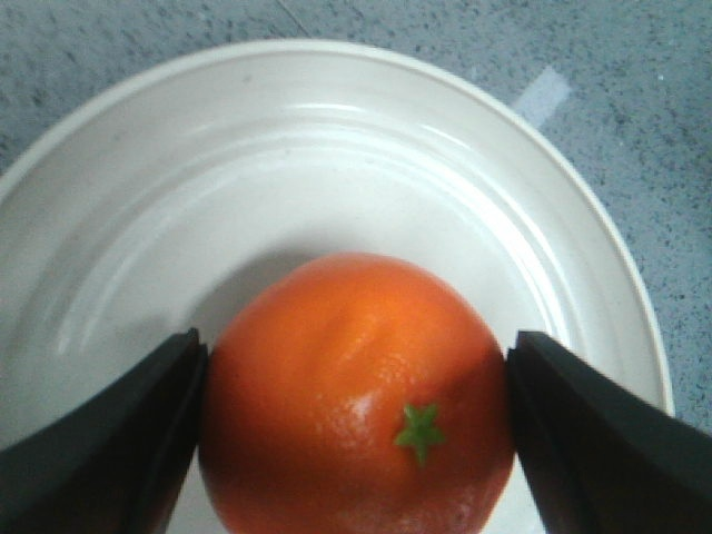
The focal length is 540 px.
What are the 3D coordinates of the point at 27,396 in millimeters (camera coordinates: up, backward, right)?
(-37, -132, -79)

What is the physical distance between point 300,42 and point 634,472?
12.3 cm

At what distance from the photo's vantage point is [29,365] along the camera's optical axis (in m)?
0.133

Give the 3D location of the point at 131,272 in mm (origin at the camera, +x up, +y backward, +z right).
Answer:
(-8, -145, -60)

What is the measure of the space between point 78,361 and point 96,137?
5.5 cm

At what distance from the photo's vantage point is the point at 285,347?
0.104m

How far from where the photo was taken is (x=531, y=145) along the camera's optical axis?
0.173 meters

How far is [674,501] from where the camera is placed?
64mm

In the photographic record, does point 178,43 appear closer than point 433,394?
No

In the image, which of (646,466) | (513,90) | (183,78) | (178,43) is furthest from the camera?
(513,90)

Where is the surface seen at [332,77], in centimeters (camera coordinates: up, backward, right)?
(4.7, -15.5, -0.7)

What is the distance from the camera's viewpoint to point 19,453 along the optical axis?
0.229ft

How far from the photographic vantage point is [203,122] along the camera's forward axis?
145mm

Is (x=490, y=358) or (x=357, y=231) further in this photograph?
(x=357, y=231)

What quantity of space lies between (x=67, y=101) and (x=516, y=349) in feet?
0.429

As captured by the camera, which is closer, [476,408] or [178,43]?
[476,408]

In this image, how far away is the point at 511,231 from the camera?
0.614ft

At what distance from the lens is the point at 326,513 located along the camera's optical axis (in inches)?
3.64

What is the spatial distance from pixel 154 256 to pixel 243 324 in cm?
5.0

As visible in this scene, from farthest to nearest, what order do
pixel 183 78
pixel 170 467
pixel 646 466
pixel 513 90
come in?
pixel 513 90, pixel 183 78, pixel 170 467, pixel 646 466

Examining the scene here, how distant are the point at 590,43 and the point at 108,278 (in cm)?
20.3

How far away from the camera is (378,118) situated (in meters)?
0.168

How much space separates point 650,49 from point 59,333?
0.250 m
